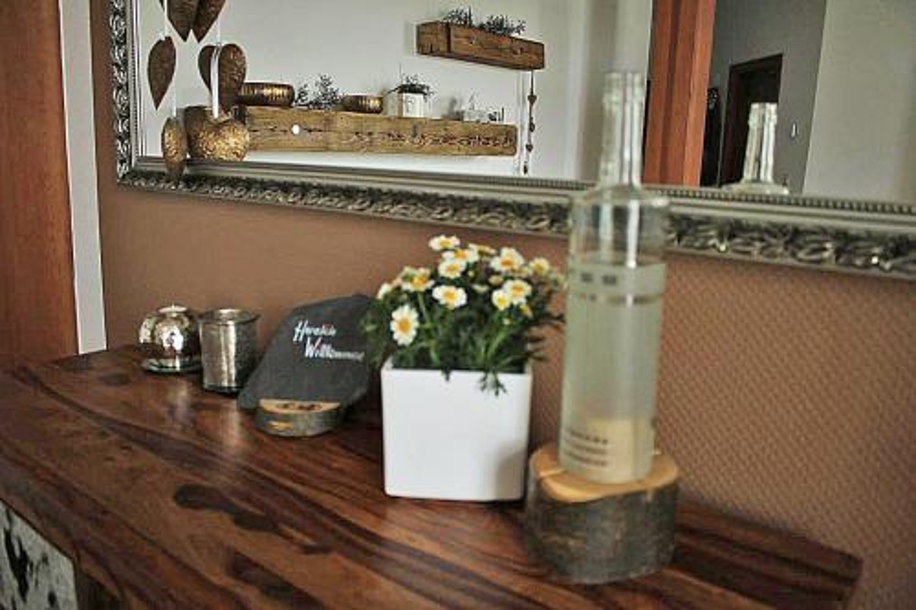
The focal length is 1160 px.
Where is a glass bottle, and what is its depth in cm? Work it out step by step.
Pixel: (614, 305)
Opposite edges: (603, 480), (625, 74)
Apparent size = √((625 − 603)² + (480 − 74)²) = 407 px
Real size ≈ 29.8 cm
Depth = focal length × real size ÷ apparent size = 1160 × 29.8 ÷ 407 = 84.9 cm
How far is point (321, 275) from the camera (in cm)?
128.9
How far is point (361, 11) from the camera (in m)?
1.22
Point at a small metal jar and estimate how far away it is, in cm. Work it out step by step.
Pixel: (228, 348)
Opposite edges: (224, 392), (231, 310)
Apparent size = √((231 − 224)² + (392 − 310)²) = 82 px
Real size ≈ 8.8 cm
Depth = focal length × real size ÷ apparent size = 1160 × 8.8 ÷ 82 = 124.5 cm
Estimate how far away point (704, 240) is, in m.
0.94
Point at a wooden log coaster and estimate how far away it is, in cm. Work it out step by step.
Pixel: (599, 521)
Opposite edges: (526, 513), (673, 528)
Apparent size = √((673 − 526)² + (528 − 513)²) = 148 px
Real size ≈ 10.8 cm
Depth = focal length × real size ÷ apparent size = 1160 × 10.8 ÷ 148 = 84.6 cm
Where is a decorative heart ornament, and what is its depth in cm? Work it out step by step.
Pixel: (162, 68)
Opposite edges: (156, 107), (165, 37)
Apparent size = √((165 − 156)² + (107 − 37)²) = 71 px
Real size ≈ 8.9 cm
Depth = focal length × real size ÷ apparent size = 1160 × 8.9 ÷ 71 = 145.4 cm
